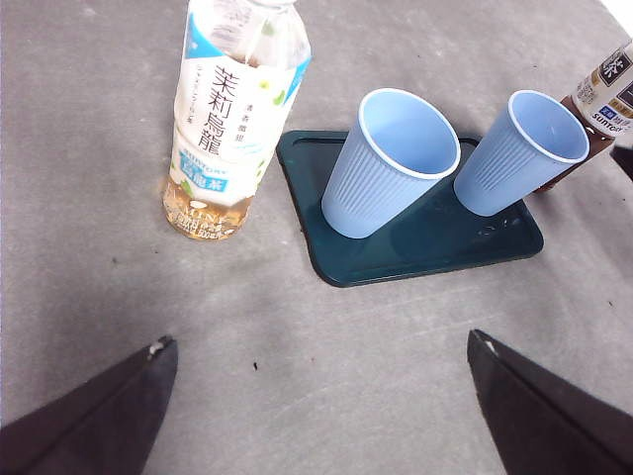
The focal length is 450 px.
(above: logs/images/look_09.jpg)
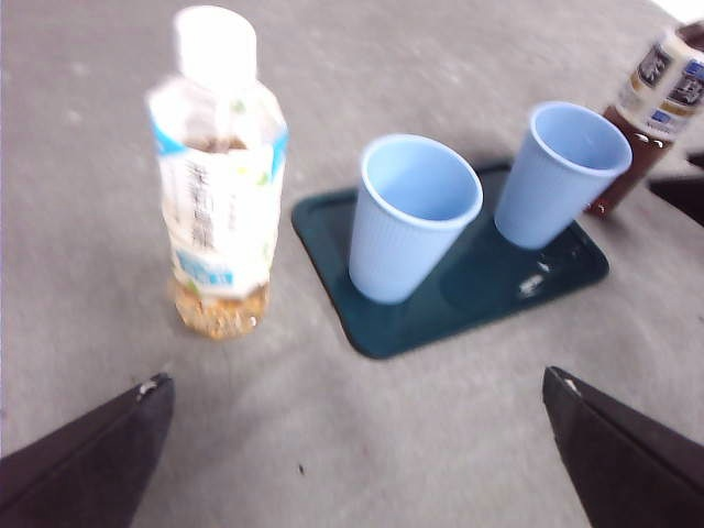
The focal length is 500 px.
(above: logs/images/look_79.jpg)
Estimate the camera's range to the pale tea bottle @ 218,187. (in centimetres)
approx. 23.4cm
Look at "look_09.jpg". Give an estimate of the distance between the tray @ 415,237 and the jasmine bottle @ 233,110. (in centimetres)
approx. 24.3cm
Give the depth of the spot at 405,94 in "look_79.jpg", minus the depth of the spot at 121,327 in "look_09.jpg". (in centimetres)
28.5cm
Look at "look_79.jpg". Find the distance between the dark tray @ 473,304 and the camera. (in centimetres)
approx. 41.5cm
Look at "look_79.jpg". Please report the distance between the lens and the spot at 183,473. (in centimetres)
approx. 29.8cm
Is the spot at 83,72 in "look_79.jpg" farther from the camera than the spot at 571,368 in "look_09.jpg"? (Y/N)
Y
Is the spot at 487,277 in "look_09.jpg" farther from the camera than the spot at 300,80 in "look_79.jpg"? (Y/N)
N
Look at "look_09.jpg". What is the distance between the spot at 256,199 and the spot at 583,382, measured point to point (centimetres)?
approx. 34.0cm
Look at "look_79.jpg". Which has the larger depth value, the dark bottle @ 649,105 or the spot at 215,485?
the dark bottle @ 649,105
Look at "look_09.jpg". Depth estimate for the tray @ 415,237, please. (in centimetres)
approx. 42.3cm
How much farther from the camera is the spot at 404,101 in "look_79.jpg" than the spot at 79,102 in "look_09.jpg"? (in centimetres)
20.3cm
